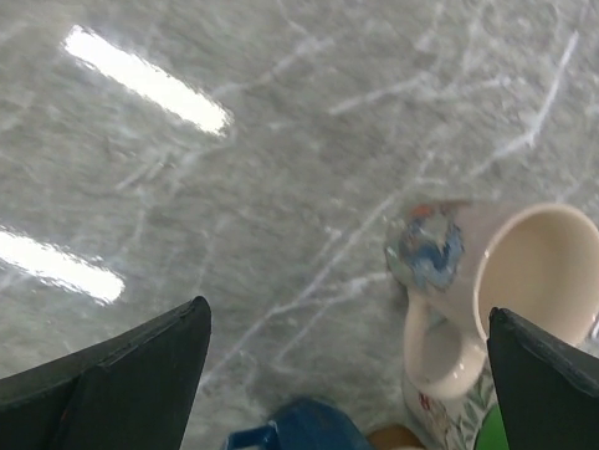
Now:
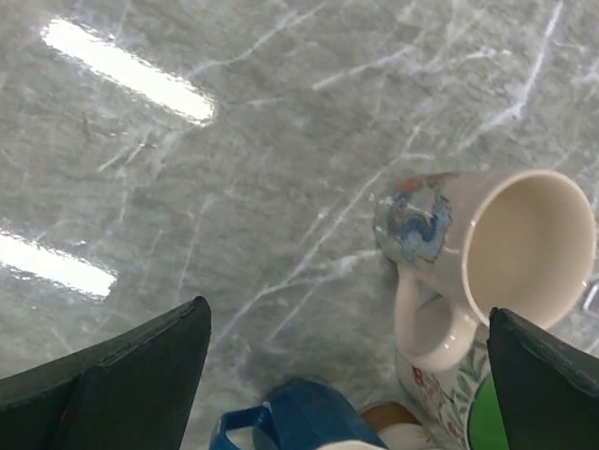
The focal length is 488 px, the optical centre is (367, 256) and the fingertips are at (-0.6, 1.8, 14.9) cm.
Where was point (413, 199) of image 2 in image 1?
[425, 225]
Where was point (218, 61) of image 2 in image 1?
[238, 84]
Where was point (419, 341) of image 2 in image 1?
[427, 367]
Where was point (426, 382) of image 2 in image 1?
[433, 407]
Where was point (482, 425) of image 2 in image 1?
out of view
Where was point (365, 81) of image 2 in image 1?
[382, 106]
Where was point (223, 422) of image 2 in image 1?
[229, 442]
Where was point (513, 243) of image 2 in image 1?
[524, 272]
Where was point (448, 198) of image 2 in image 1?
[461, 227]
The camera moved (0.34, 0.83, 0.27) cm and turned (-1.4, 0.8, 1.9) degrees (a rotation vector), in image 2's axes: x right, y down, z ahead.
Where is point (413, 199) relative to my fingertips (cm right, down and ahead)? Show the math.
In image 1: (425, 225)
Lens distortion: small, but the point shifts too little to triangulate reliably
Depth ≈ 32.0 cm
Right of the camera = (x - centre x) · depth / focal length = (413 - 367) · 32.0 / 488 = 3.0 cm
Down from the camera = (y - centre y) · depth / focal length = (199 - 256) · 32.0 / 488 = -3.7 cm
From the fingertips = (right, down, depth) - fingertips = (3.0, -3.7, 32.0) - (-0.6, 1.8, 14.9) = (3.6, -5.5, 17.1) cm
Between the fingers? no
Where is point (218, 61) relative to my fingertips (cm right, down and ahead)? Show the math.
In image 1: (238, 84)
Lens distortion: small, but the point shifts too little to triangulate reliably
Depth ≈ 31.3 cm
Right of the camera ≈ -9.7 cm
Down from the camera ≈ -12.6 cm
From the fingertips = (right, down, depth) - fingertips = (-9.7, -12.6, 31.3) - (-0.6, 1.8, 14.9) = (-9.1, -14.4, 16.4) cm
Between the fingers? no
